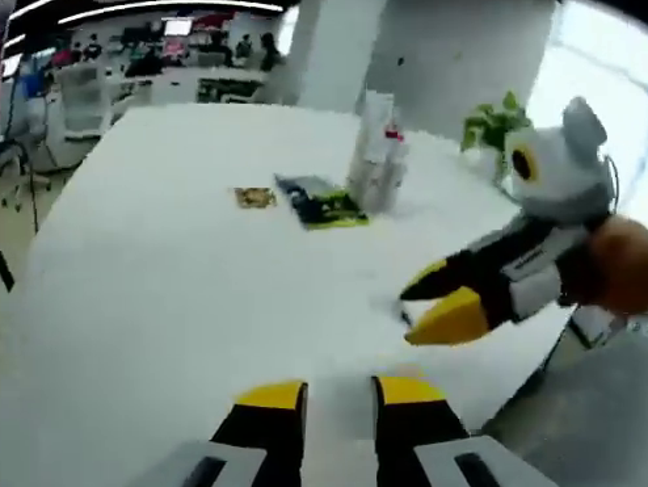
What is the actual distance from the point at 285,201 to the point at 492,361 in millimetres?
368

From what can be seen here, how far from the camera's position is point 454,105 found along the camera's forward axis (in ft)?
7.819

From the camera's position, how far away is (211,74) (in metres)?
1.944

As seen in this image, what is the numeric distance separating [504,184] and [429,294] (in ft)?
3.249

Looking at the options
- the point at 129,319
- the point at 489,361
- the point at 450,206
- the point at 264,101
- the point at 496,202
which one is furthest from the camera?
the point at 264,101

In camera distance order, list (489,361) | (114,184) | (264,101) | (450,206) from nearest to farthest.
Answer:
(489,361), (114,184), (450,206), (264,101)

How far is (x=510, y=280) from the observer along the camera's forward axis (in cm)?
13.3

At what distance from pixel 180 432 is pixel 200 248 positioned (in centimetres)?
20.4

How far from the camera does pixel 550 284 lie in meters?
0.121

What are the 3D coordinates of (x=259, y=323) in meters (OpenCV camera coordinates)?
(-0.060, 0.073, 0.245)

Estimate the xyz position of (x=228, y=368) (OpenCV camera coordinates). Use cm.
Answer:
(-7.8, 10.0, 20.1)

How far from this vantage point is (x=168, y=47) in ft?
10.944

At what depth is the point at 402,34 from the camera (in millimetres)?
2668

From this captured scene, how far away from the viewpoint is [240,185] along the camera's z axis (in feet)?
1.433

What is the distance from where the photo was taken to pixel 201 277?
0.878 feet

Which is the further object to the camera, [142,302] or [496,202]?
[496,202]

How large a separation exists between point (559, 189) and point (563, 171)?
0.039 ft

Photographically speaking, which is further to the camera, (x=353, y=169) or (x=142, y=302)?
(x=353, y=169)

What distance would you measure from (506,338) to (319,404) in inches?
10.63

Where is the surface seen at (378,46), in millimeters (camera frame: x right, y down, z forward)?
(691, -2669, 3027)

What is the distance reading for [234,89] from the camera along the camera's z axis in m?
2.204

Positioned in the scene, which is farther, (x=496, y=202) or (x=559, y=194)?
(x=496, y=202)

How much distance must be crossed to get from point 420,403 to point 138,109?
43.61 inches
